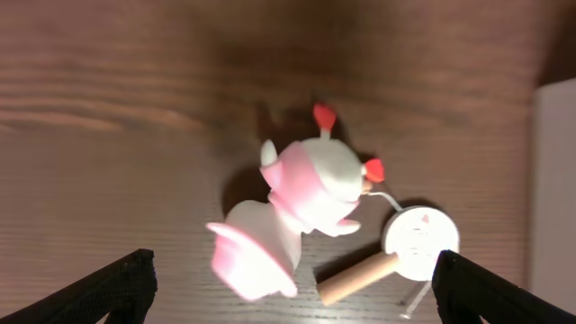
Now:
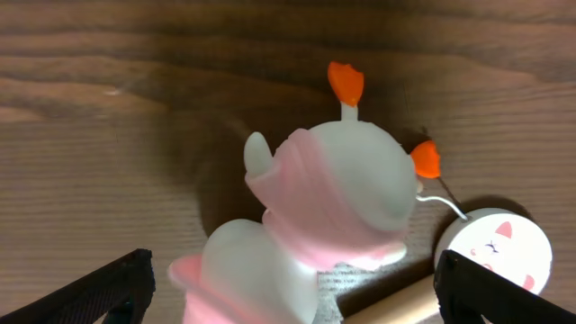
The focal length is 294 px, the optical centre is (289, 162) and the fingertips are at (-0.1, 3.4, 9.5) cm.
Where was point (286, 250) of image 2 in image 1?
[281, 215]
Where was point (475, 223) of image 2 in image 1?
[406, 213]
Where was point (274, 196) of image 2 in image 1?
[278, 180]
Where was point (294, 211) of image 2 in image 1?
[287, 187]
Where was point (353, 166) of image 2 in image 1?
[325, 162]
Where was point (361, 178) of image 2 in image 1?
[329, 170]
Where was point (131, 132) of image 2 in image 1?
[182, 141]
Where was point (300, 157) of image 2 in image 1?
[294, 157]
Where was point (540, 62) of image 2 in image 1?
[444, 113]
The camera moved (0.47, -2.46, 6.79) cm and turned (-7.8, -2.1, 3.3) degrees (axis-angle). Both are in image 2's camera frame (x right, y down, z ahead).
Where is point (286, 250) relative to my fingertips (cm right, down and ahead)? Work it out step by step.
In image 1: (281, 215)
Lens distortion: small
With the camera's turn undone = (281, 215) rotated by (7.8, 2.1, -3.3) degrees = (294, 174)
Parallax in y = 174 - 250 = -76 px
Pixels from centre = 174 - 162 = 12 px
Depth = (focal length × move down - pixels from centre × move ahead) / parallax = (294 × (-2.46) - 12 × 6.79) / (-76) = (-723.24 - 81.48) / (-76) = -804.72 / (-76) = 10.6 cm
Right of the camera = (x - centre x) × depth / focal length = (286 - 289) × 10.6 / 294 = -0.1 cm
Down from the camera = (y - centre y) × depth / focal length = (250 - 162) × 10.6 / 294 = 3.2 cm
Offset = (right, down, depth) - fingertips = (-0.1, 3.2, 10.6) - (-0.1, 3.4, 9.5) = (0.0, -0.2, 1.1) cm
Between the fingers? maybe
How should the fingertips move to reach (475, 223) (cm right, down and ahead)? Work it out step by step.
In image 1: (406, 213)
Lens distortion: small
With the camera's turn undone = (406, 213) rotated by (7.8, 2.1, -3.3) degrees = (419, 166)
Parallax in y = 166 - 223 = -57 px
Pixels from centre = 166 - 162 = 4 px
Depth = (focal length × move down - pixels from centre × move ahead) / parallax = (294 × (-2.46) - 4 × 6.79) / (-57) = (-723.24 - 27.16) / (-57) = -750.4 / (-57) = 13.2 cm
Right of the camera ≈ 8.5 cm
Down from the camera ≈ 2.8 cm
Offset = (right, down, depth) - fingertips = (8.5, 2.8, 13.2) - (-0.1, 3.4, 9.5) = (8.6, -0.6, 3.7) cm
Between the fingers? no
